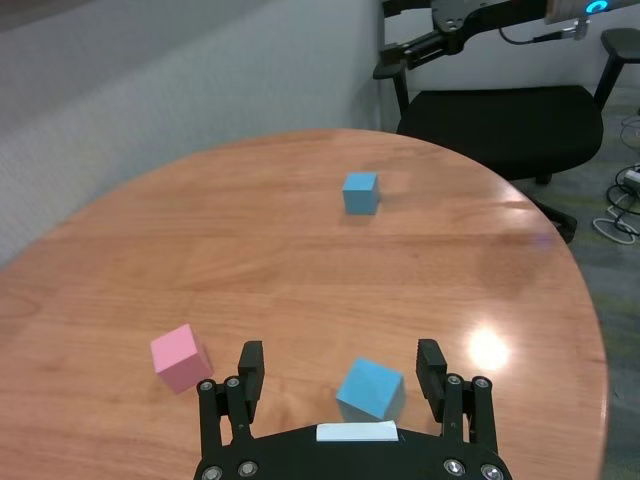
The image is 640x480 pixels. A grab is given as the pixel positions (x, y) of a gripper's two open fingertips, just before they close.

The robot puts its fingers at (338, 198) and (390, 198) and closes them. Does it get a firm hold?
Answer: Yes

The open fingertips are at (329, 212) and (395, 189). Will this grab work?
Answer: Yes

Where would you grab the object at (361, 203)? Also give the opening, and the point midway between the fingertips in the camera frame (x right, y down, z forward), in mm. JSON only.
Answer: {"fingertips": [[338, 199], [388, 201]], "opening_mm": 52, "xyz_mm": [48, -44, 395]}

